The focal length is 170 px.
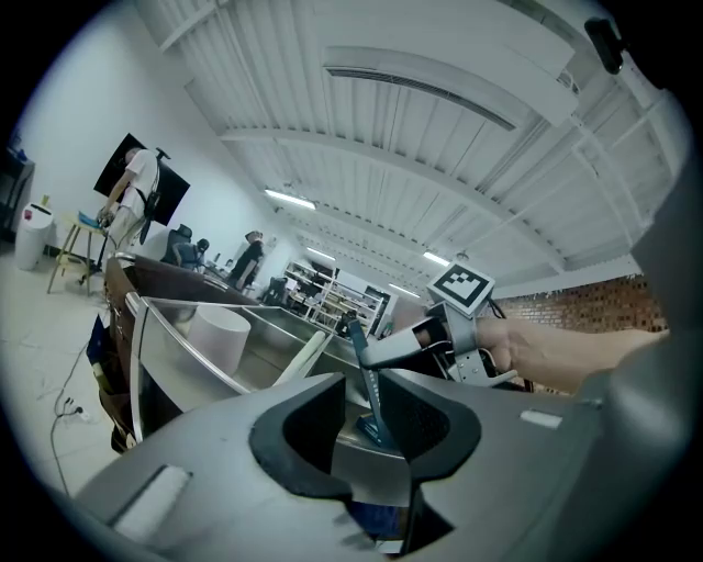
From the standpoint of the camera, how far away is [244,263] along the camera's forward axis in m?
2.04

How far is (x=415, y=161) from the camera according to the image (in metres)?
1.53

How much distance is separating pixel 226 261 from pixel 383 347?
4226 millimetres

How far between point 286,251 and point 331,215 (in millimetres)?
1622

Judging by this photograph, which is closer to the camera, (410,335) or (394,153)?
(410,335)

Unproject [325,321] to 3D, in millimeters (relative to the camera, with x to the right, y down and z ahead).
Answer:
(-616, 914, 3708)

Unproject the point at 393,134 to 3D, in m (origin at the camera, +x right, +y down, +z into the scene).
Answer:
(0.422, -1.512, 1.343)

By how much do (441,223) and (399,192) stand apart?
0.81m

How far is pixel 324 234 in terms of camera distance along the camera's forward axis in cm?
400.6

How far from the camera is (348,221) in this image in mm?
3256

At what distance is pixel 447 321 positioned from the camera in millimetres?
176

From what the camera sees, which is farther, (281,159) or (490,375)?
(281,159)

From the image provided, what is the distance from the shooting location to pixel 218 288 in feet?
1.73

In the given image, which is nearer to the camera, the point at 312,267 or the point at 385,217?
the point at 385,217

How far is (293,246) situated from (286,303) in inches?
58.32

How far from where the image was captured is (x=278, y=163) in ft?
7.87

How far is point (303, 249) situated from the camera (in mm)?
4138
